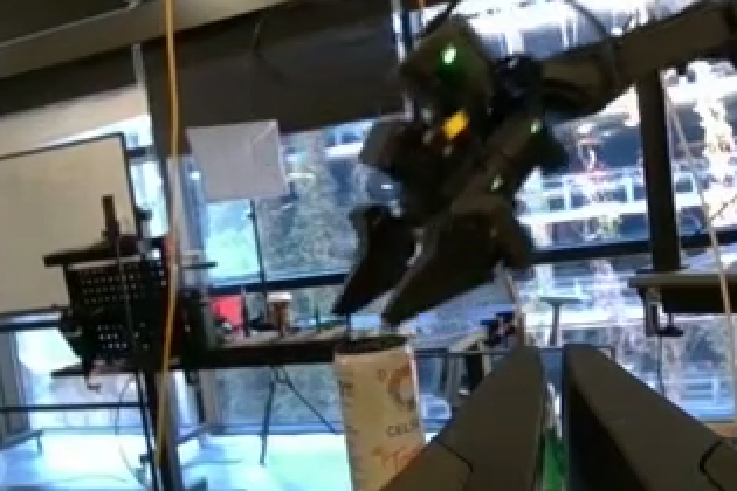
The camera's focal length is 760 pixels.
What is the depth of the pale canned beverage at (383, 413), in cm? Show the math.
True span ≈ 5.3 cm
Opposite edges: (343, 419), (420, 408)
Apparent span = √((420 − 343)² + (419 − 408)²) = 78 px
Depth = focal length × true span ÷ apparent span = 760 × 5.3 ÷ 78 = 51.6 cm
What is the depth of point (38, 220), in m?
3.71
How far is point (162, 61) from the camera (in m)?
3.76
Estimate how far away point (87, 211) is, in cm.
360.0
